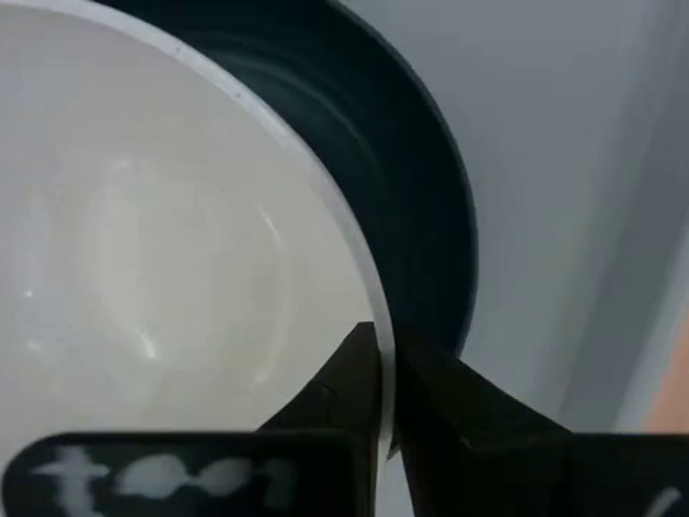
Input: Tell me the distance between the camera and the dark teal plate seen at (422, 187). Report lengths in millimeters.
Output: 163
Input: Tell me the distance between the camera and the white bowl seen at (99, 246). Report lengths in millimeters.
Output: 138
Input: Tell me the distance between the camera and point (190, 184). Report lengths in millimeters.
Output: 128
Input: Tell me the distance between the camera and point (246, 246). Report lengths in millimeters.
Output: 133
